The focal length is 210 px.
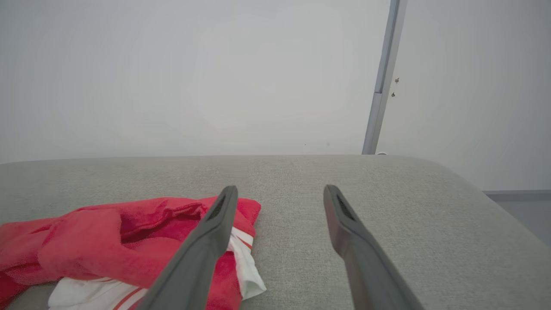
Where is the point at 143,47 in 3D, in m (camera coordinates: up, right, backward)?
(0.247, -0.301, -0.485)

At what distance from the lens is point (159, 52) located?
491mm

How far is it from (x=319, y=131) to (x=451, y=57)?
1.333 ft

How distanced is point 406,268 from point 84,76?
73.2 centimetres

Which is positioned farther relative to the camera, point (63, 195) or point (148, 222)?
point (63, 195)

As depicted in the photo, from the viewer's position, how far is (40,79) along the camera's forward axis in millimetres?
508

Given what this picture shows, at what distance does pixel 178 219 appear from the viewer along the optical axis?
22.5 cm

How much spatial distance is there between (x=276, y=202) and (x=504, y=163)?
2.923 ft

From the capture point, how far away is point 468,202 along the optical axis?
0.997 feet

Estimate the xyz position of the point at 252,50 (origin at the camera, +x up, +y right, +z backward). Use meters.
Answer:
(0.243, -0.050, -0.497)

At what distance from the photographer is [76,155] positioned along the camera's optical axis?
0.605 metres

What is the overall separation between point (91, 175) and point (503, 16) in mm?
1009

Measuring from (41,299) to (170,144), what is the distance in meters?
0.448

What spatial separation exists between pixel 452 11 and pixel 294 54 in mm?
415

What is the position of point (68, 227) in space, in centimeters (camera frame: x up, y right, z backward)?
(-5.8, -16.3, -16.4)

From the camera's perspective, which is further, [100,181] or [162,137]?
[162,137]

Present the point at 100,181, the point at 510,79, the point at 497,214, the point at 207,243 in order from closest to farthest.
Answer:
the point at 207,243 → the point at 497,214 → the point at 100,181 → the point at 510,79

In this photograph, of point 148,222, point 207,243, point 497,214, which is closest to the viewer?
point 207,243

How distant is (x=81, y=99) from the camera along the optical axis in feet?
1.752

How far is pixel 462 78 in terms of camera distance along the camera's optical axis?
0.587 meters

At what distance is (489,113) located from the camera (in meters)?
0.631

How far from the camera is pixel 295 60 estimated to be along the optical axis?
0.510 m

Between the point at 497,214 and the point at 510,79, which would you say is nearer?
the point at 497,214
